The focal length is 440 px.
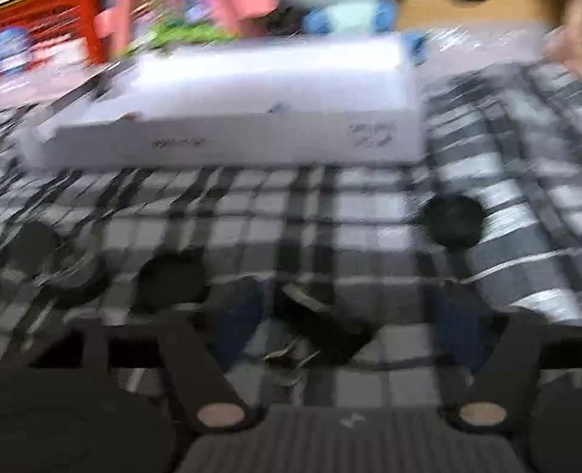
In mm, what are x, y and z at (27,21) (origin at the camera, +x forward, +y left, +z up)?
(538, 415, 302)

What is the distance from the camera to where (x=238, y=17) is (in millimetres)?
451

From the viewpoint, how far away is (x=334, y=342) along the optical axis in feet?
0.533

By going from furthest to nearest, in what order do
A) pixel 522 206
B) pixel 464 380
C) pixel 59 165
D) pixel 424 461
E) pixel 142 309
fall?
pixel 59 165
pixel 522 206
pixel 142 309
pixel 464 380
pixel 424 461

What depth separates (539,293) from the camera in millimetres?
156

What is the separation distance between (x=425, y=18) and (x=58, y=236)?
0.484 m

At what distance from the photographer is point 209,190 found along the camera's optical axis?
251 mm

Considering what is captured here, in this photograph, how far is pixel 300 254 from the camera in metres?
0.202

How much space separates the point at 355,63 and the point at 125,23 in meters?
0.273

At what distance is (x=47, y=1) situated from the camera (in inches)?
20.16

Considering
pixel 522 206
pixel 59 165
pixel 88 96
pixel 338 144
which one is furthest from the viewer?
pixel 88 96

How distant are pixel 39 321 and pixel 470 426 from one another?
192mm

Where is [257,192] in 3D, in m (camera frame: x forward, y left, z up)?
(0.243, 0.019, 0.023)

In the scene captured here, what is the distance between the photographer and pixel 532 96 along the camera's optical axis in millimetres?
306

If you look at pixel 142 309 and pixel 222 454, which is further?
pixel 142 309

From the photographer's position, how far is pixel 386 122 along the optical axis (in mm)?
245

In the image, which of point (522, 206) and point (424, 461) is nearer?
point (424, 461)

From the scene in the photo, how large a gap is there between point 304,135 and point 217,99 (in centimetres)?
15.5

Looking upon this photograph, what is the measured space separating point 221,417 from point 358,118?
21.3cm

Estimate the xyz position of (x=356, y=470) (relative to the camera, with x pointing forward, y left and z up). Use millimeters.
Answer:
(49, -7, -29)

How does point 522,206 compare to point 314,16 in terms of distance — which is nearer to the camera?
point 522,206

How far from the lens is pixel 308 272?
192 millimetres

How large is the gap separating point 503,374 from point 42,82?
646 mm
